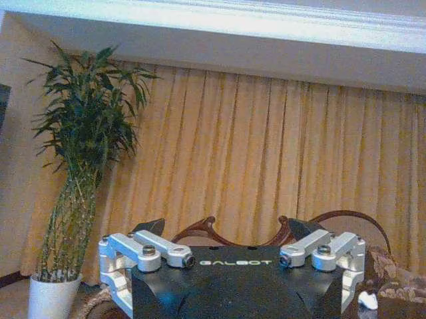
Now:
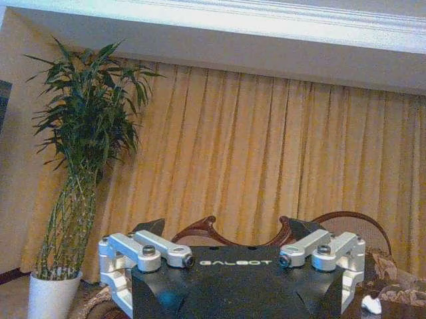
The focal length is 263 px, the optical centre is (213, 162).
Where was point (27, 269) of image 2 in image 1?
[27, 272]
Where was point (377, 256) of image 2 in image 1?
[376, 255]
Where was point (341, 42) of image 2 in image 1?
[338, 42]
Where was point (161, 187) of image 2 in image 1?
[160, 188]
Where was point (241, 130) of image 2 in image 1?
[240, 131]
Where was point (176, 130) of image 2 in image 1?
[174, 132]
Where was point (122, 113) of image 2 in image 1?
[121, 116]
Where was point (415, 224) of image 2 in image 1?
[414, 223]
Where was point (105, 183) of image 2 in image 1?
[105, 185]
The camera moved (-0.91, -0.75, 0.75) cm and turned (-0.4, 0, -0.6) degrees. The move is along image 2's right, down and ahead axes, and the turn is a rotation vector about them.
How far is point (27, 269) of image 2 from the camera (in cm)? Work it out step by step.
Match in image 1: (27, 272)
Lens distortion: small
With the camera's turn undone = (27, 272) rotated by (0.4, 0, 0.6) degrees = (26, 268)
Disparity in x = 26 - 27 = -1 px, too small to triangulate
Depth ≈ 249.4 cm
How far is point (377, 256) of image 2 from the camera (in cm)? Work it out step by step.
Match in image 1: (376, 255)
Lens distortion: small
With the camera's turn undone = (376, 255) rotated by (0.4, 0, 0.6) degrees = (375, 255)
Disparity in x = 375 - 377 = -2 px, too small to triangulate
Depth ≈ 168.8 cm
